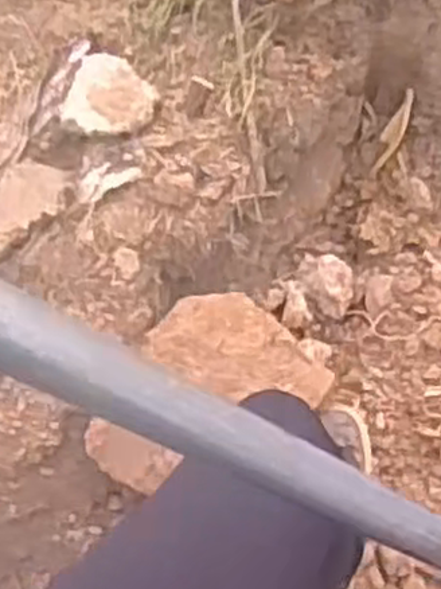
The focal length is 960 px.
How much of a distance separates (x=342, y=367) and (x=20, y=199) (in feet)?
1.603

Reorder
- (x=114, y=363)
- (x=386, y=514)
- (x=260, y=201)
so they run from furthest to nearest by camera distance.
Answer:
(x=260, y=201) > (x=386, y=514) > (x=114, y=363)

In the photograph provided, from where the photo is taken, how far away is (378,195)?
1.429 metres

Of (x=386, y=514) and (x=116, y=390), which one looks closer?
(x=116, y=390)

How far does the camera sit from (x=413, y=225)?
1405mm

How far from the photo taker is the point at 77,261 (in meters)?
1.277

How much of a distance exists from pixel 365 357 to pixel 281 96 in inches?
14.58

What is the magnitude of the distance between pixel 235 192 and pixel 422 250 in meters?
0.294

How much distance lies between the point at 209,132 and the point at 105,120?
0.443ft

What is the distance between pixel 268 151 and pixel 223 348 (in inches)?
10.66

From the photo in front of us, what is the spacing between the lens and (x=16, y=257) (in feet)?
4.190

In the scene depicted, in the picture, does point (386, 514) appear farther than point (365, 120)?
No

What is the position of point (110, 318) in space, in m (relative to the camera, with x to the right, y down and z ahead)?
(-0.141, 0.032, 1.262)

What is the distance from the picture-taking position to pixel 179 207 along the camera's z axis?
1.274 m

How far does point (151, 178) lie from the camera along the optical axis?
128.6cm

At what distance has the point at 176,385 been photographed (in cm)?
32.2

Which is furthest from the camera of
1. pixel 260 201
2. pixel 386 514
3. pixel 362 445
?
pixel 260 201

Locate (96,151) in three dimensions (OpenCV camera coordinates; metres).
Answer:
(-0.161, -0.185, 1.307)

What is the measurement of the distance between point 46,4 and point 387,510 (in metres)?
1.162

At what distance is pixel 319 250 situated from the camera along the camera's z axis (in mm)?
1420

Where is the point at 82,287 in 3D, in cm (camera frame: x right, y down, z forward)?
(-17.8, -0.8, 127.1)

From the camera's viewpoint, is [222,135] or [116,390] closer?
[116,390]

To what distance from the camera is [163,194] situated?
50.32 inches
